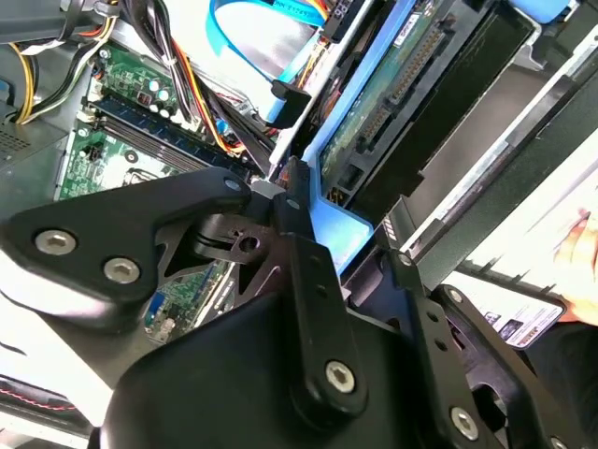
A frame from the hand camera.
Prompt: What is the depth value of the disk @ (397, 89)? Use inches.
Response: 4.7 in

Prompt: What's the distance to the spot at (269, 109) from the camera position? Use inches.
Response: 4.4 in

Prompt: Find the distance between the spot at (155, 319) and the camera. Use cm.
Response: 40.5 cm

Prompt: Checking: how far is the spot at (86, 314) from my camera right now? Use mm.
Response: 63 mm

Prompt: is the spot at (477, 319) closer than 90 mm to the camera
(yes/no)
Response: no

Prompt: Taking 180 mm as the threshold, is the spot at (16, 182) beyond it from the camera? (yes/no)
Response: yes

